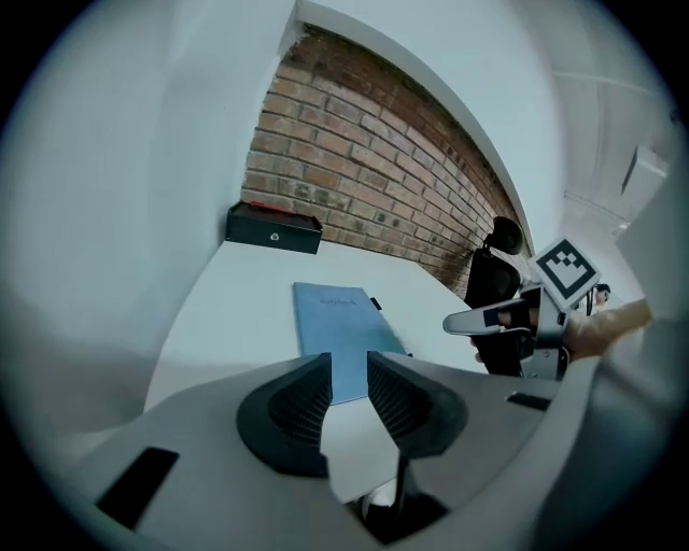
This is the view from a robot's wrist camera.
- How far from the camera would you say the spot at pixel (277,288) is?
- 0.275 metres
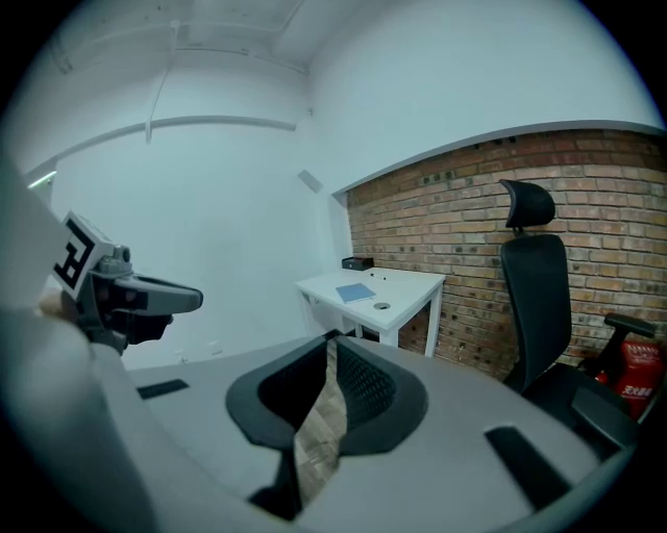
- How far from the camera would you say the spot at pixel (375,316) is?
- 0.530 metres
